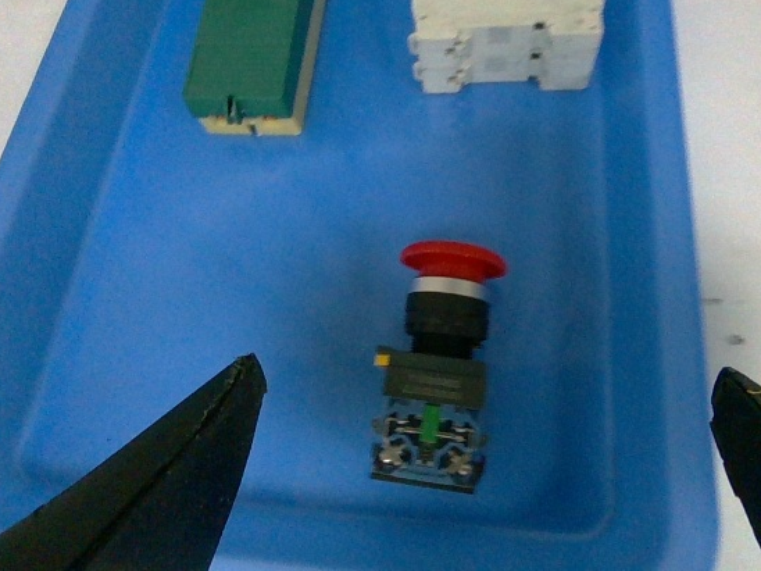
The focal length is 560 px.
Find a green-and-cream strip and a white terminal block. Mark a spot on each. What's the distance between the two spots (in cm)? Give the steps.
Green-and-cream strip: at (256, 24), depth ≈ 23.4 cm
White terminal block: at (503, 10), depth ≈ 22.0 cm
Difference in the image plane ≈ 10.3 cm
Depth difference = 23.4 - 22.0 = 1.4 cm
Straight-line distance = √(difference in the image plane² + depth difference²) = √(10.3² + 1.4²) = 10.4 cm
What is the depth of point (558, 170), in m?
0.233
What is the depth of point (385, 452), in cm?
16.7
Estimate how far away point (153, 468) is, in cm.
7.0
